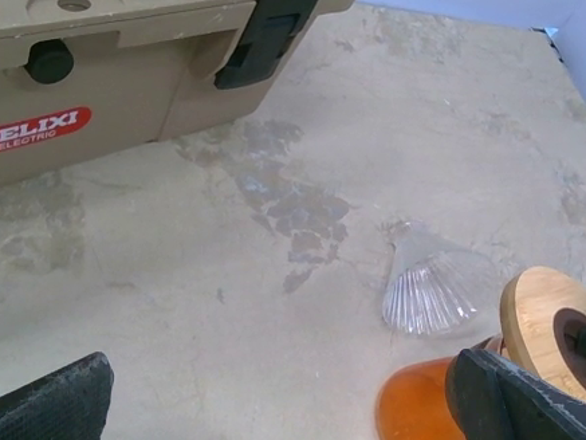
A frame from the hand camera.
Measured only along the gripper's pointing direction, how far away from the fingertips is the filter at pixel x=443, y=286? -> About 25.5 centimeters along the axis.
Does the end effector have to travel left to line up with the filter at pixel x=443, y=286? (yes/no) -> No
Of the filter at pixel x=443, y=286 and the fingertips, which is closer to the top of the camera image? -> The filter at pixel x=443, y=286 is closer to the top edge than the fingertips.
